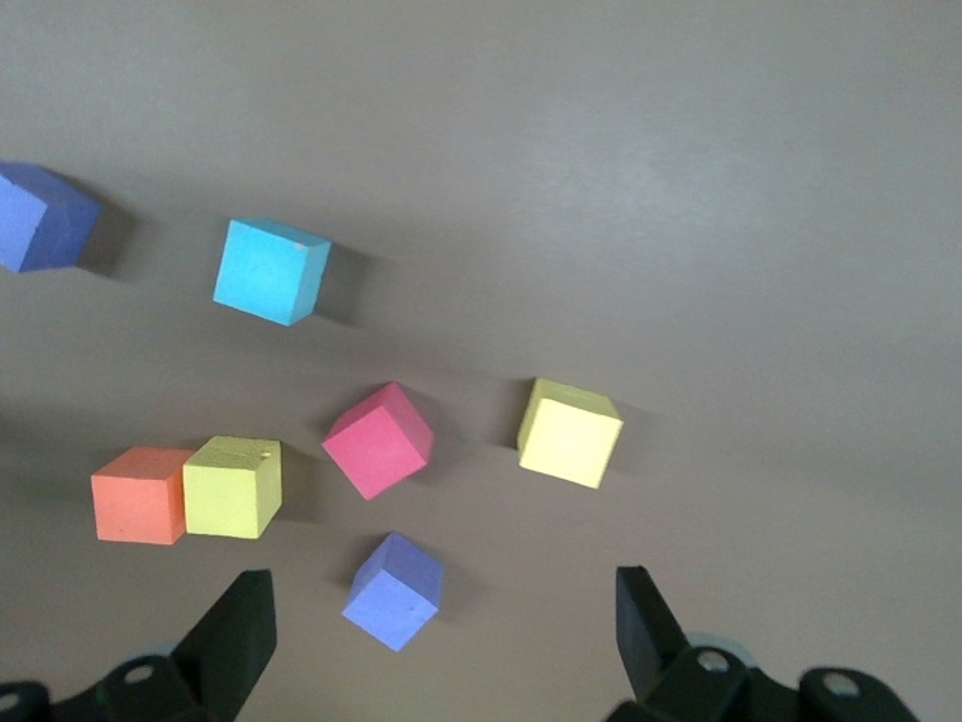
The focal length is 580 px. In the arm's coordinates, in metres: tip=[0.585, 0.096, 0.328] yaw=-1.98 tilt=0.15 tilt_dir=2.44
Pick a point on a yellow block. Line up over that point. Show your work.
Yellow block: pixel (232, 477)
Spot straight below the gripper: (484, 334)
Gap right in the image ≈ -0.198 m
Gap up in the image ≈ -0.101 m
Image right, in the arm's axes = (cos(yaw), sin(yaw)) = (cos(-1.98), sin(-1.98)) = (-0.398, -0.917)
Image up, in the arm's axes = (-sin(yaw), cos(yaw)) = (0.917, -0.398)
Move = gap right × image right + gap up × image up = -0.198 × (-0.398, -0.917) + (-0.101) × (0.917, -0.398) = (-0.014, 0.222) m
New position = tip + move = (0.585, 0.096) + (-0.014, 0.222) = (0.571, 0.318) m
Length of the move = √((-0.014)² + 0.222²) = 0.222 m
Lined up before moving (within 0.02 m)? 0.222 ≥ 0.02, so no
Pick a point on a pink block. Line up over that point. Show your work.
Pink block: pixel (379, 442)
Spot straight below the gripper: (484, 334)
Gap right in the image ≈ -0.080 m
Gap up in the image ≈ -0.073 m
Image right, in the arm's axes = (cos(yaw), sin(yaw)) = (cos(-1.98), sin(-1.98)) = (-0.398, -0.917)
Image up, in the arm's axes = (-sin(yaw), cos(yaw)) = (0.917, -0.398)
Move = gap right × image right + gap up × image up = -0.080 × (-0.398, -0.917) + (-0.073) × (0.917, -0.398) = (-0.035, 0.102) m
New position = tip + move = (0.585, 0.096) + (-0.035, 0.102) = (0.550, 0.198) m
Length of the move = √((-0.035)² + 0.102²) = 0.108 m
Lined up before moving (within 0.02 m)? 0.108 ≥ 0.02, so no
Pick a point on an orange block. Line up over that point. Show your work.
Orange block: pixel (139, 489)
Spot straight below the gripper: (484, 334)
Gap right in the image ≈ -0.279 m
Gap up in the image ≈ -0.114 m
Image right, in the arm's axes = (cos(yaw), sin(yaw)) = (cos(-1.98), sin(-1.98)) = (-0.398, -0.917)
Image up, in the arm's axes = (-sin(yaw), cos(yaw)) = (0.917, -0.398)
Move = gap right × image right + gap up × image up = -0.279 × (-0.398, -0.917) + (-0.114) × (0.917, -0.398) = (0.007, 0.301) m
New position = tip + move = (0.585, 0.096) + (0.007, 0.301) = (0.592, 0.397) m
Length of the move = √(0.007² + 0.301²) = 0.301 m
Lined up before moving (within 0.02 m)? 0.301 ≥ 0.02, so no
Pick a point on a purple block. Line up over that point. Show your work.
Purple block: pixel (48, 218)
Spot straight below the gripper: (484, 334)
Gap right in the image ≈ -0.308 m
Gap up in the image ≈ 0.099 m
Image right, in the arm's axes = (cos(yaw), sin(yaw)) = (cos(-1.98), sin(-1.98)) = (-0.398, -0.917)
Image up, in the arm's axes = (-sin(yaw), cos(yaw)) = (0.917, -0.398)
Move = gap right × image right + gap up × image up = -0.308 × (-0.398, -0.917) + 0.099 × (0.917, -0.398) = (0.213, 0.243) m
New position = tip + move = (0.585, 0.096) + (0.213, 0.243) = (0.798, 0.339) m
Length of the move = √(0.213² + 0.243²) = 0.323 m
Lined up before moving (within 0.02 m)? 0.323 ≥ 0.02, so no
